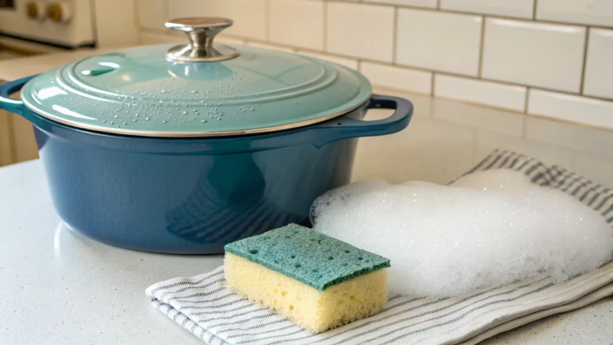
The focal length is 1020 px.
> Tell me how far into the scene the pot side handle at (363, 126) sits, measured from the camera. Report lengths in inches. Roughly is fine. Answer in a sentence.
Measured from the camera, the pot side handle at (363, 126) is 29 in away.
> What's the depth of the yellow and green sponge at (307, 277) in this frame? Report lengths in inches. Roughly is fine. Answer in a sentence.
Looking through the camera, the yellow and green sponge at (307, 277) is about 25 in away.
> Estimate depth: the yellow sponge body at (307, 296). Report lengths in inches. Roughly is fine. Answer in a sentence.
The yellow sponge body at (307, 296) sits 25 in from the camera.
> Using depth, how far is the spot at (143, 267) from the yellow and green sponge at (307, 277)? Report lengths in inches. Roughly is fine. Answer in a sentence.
Between the spot at (143, 267) and the yellow and green sponge at (307, 277), the distance is 7 in.
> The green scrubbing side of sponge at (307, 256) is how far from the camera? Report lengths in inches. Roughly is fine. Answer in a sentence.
Seen from the camera, the green scrubbing side of sponge at (307, 256) lies at a depth of 26 in.
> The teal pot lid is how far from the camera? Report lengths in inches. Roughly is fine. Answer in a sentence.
In camera coordinates, the teal pot lid has a depth of 29 in.
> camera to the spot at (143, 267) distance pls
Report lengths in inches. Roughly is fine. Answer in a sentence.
The distance from the camera to the spot at (143, 267) is 30 in.
